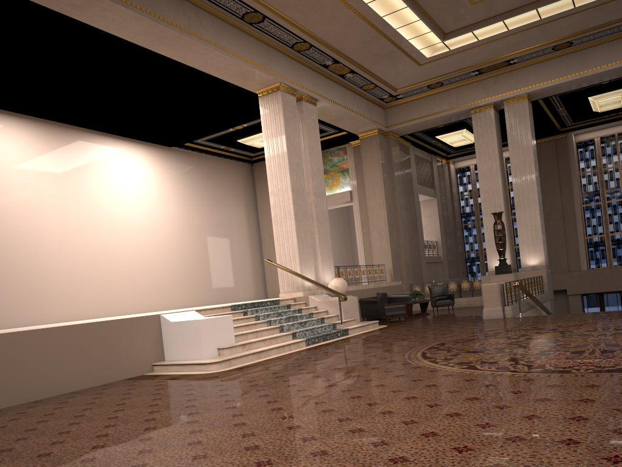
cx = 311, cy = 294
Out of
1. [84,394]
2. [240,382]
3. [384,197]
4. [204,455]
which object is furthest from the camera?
[384,197]

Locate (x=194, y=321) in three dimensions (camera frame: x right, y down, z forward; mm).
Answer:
(-1928, 447, 8868)

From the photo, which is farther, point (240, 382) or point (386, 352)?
point (386, 352)

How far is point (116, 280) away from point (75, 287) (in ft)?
4.46

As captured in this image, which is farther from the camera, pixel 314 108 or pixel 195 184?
pixel 195 184

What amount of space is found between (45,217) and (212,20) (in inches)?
262

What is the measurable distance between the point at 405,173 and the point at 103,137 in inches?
416

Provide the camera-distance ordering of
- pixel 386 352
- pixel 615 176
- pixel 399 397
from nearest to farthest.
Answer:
pixel 399 397 < pixel 386 352 < pixel 615 176

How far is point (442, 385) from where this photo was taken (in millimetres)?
5328

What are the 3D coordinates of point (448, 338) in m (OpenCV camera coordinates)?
(2.41, 0.76, 9.36)

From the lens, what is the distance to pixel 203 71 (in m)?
12.3

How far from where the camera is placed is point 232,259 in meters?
20.0

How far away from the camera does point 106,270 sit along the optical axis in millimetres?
15312

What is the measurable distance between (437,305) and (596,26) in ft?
28.6

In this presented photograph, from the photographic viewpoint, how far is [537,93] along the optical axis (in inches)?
649

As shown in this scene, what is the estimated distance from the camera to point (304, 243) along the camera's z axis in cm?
1379

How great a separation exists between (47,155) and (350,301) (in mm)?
8860

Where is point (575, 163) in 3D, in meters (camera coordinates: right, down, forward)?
(10.79, -5.37, 21.83)

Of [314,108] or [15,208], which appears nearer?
[15,208]

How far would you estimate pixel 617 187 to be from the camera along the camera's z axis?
21.6m

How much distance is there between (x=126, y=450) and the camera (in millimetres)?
4162

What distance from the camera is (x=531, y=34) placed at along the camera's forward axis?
14483 mm

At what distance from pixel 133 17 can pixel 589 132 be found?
19184 mm
